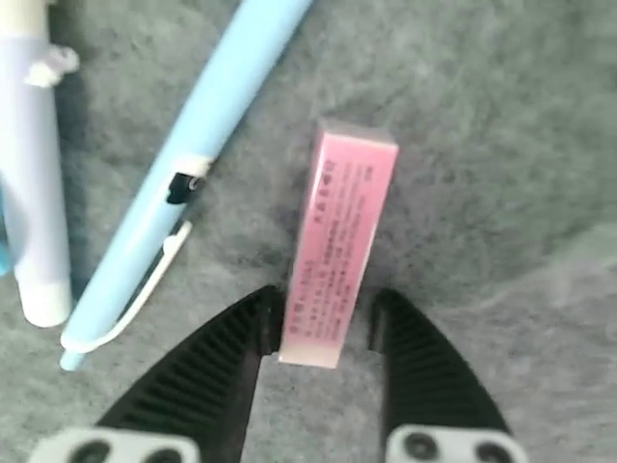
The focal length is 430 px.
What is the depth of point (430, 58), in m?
0.091
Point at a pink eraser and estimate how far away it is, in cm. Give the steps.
Pixel: (339, 255)
Edge pixels: (298, 239), (369, 253)
Apparent span = √((369 - 298)² + (253 - 239)²) = 72 px
Physical span ≈ 1.7 cm
Distance from the camera = focal length × physical span / apparent span = 430 × 1.7 / 72 = 10.2 cm
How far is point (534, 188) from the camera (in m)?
0.103
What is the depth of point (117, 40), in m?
0.092
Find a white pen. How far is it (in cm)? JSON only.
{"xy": [28, 174], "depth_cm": 9.5}
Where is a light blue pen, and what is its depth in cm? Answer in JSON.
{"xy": [193, 163], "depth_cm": 9.4}
